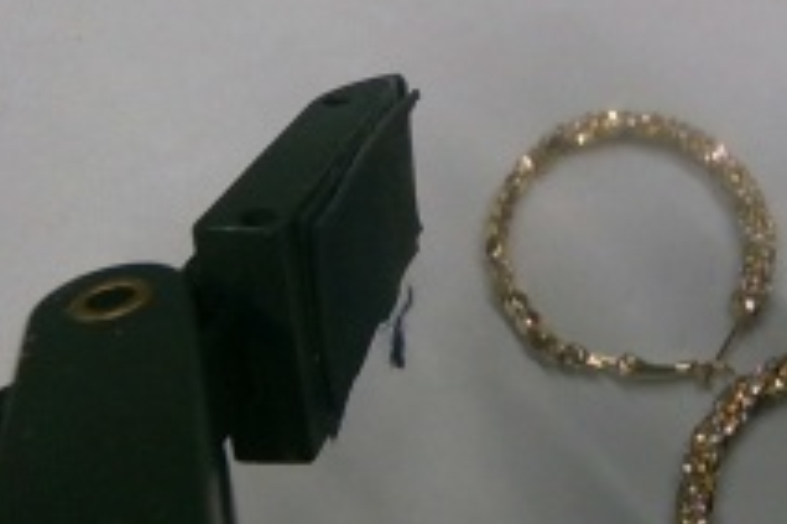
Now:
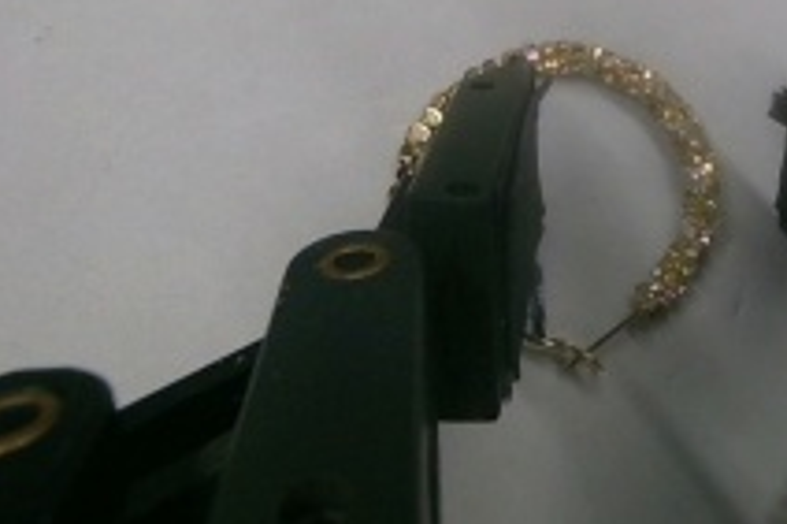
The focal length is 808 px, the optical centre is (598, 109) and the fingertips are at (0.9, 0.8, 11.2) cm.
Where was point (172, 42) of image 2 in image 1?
[119, 109]
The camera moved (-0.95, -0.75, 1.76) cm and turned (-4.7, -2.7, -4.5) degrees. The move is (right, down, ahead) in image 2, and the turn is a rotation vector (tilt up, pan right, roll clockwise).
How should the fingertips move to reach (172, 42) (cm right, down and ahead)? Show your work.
In image 1: (119, 109)
Lens distortion: small
Corrected for the turn = (119, 109) rotated by (4.7, 2.7, 4.5) degrees = (171, 8)
Disparity in y = 8 - 42 = -34 px
Pixels from centre = 8 - 109 = -101 px
Depth = (focal length * move down - pixels from centre * move ahead) / disparity = (808 * (-0.75) - (-101) * 1.76) / (-34) = (-606 - (-177.76)) / (-34) = -428.24 / (-34) = 12.6 cm
Right of the camera = (x - centre x) * depth / focal length = (172 - 598) * 12.6 / 808 = -6.6 cm
Down from the camera = (y - centre y) * depth / focal length = (42 - 109) * 12.6 / 808 = -1.0 cm
Offset = (right, down, depth) - fingertips = (-6.6, -1.0, 12.6) - (0.9, 0.8, 11.2) = (-7.5, -1.8, 1.4) cm
Would the fingertips close on that exact spot? no
